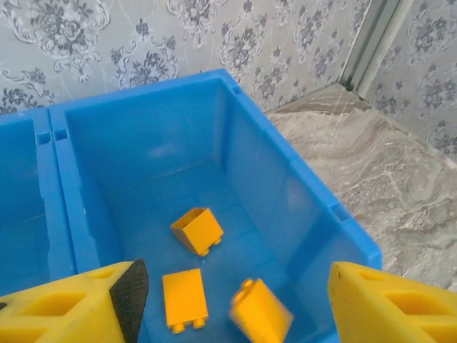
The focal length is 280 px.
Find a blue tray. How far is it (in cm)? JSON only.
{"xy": [150, 153], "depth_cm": 28.2}
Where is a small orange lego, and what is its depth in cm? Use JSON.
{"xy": [197, 230], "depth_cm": 24.8}
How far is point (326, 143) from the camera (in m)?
0.38
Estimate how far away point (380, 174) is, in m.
0.35
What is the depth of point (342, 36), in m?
0.43
